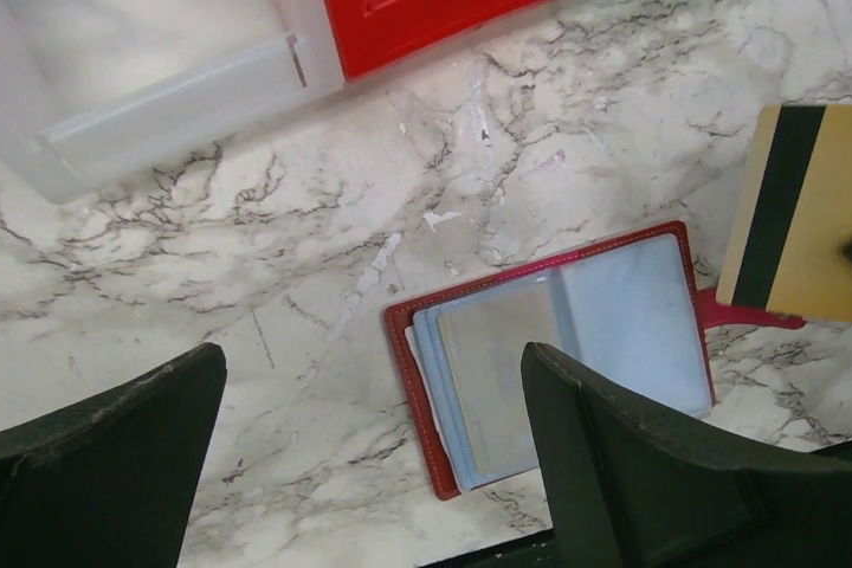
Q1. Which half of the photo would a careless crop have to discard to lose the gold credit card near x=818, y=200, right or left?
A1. Right

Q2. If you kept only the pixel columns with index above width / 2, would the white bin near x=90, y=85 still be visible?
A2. No

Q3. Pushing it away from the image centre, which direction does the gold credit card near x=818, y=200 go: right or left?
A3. Right

